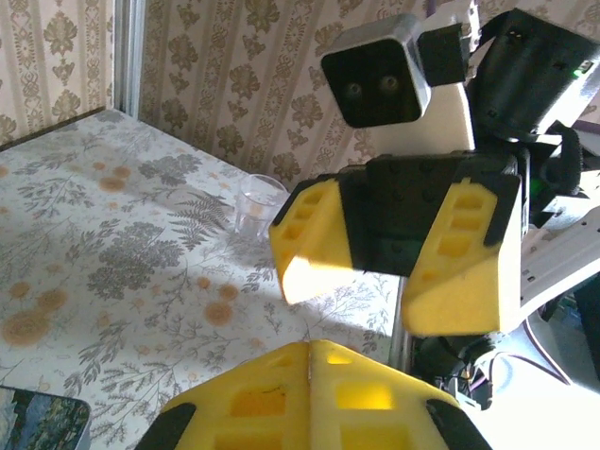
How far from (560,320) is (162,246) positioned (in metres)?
0.811

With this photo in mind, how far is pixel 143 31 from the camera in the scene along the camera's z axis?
0.752 metres

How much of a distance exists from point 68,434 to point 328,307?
37.5 cm

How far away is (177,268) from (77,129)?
0.385 meters

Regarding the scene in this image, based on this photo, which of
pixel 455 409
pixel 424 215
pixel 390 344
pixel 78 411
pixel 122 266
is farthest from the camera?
pixel 390 344

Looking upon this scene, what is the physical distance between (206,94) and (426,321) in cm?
77.2

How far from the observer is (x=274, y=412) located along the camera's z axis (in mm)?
72

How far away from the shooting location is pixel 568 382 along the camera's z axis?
0.641 m

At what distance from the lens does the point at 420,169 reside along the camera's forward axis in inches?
7.04

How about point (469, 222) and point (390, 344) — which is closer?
point (469, 222)

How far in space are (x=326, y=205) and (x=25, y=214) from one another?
539 mm

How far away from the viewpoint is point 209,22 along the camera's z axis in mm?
704

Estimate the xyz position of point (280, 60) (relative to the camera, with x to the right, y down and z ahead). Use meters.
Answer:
(-0.038, -0.313, 0.701)

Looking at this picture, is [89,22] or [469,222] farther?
[89,22]

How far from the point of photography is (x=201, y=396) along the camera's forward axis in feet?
0.216

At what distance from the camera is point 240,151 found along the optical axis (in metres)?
0.838

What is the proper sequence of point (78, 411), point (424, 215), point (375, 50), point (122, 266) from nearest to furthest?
point (375, 50), point (424, 215), point (78, 411), point (122, 266)

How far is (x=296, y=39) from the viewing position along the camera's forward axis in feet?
2.202

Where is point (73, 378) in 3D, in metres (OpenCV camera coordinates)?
(-0.244, 0.165, 0.395)

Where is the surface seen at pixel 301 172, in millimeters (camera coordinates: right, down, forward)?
(4, -116, 816)

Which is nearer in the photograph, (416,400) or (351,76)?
(416,400)

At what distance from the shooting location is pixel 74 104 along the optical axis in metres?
0.727

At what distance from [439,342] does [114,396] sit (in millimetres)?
406
